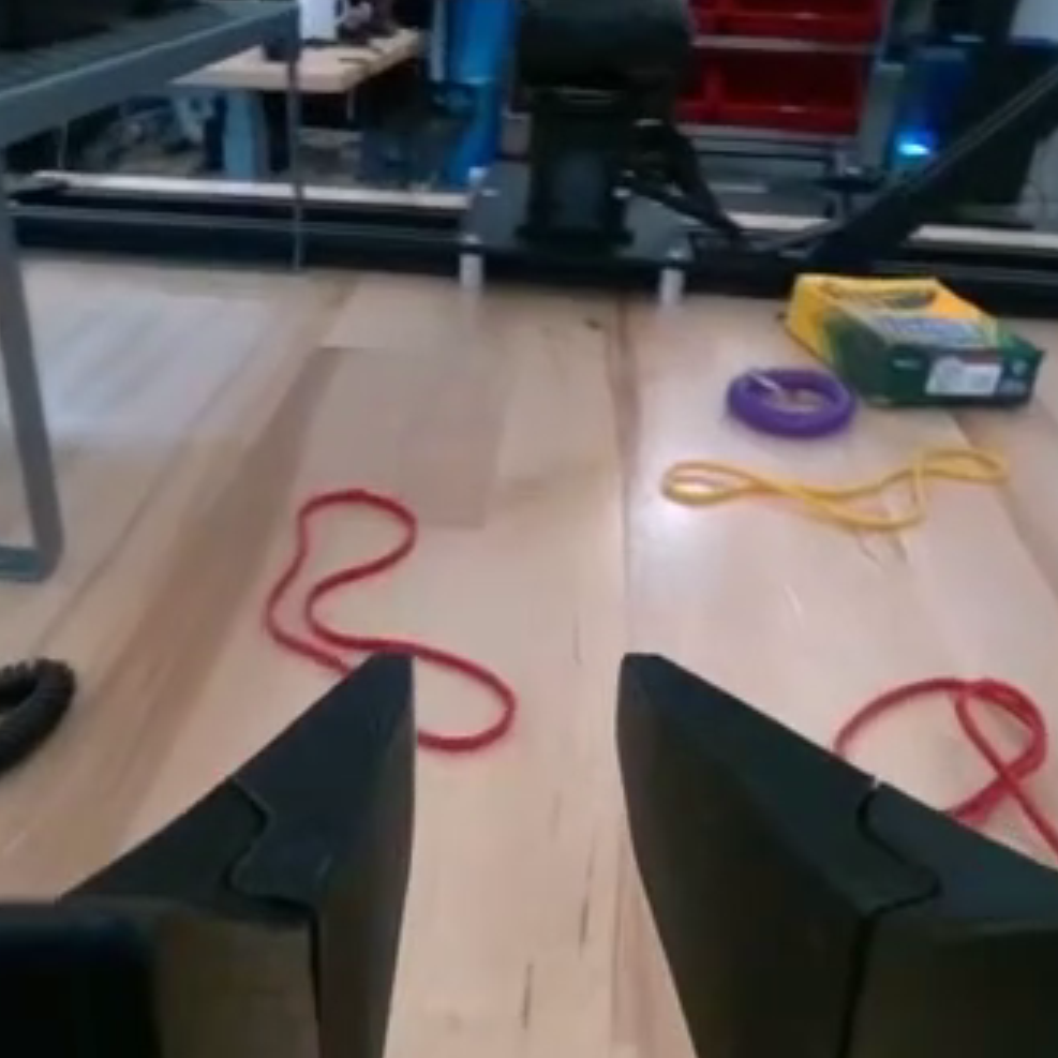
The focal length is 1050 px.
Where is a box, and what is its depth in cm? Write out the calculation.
Pixel: (914, 345)
Opposite edges: (794, 336), (1035, 349)
Apparent size = √((1035 − 794)² + (349 − 336)²) = 241 px
Actual size ≈ 10.2 cm
Distance = focal length × actual size ÷ apparent size = 1050 × 10.2 ÷ 241 = 44.4 cm
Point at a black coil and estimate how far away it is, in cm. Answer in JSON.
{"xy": [20, 693], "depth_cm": 26.3}
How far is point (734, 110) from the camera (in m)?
3.702
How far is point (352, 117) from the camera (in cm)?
233.5
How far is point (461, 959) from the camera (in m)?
0.205
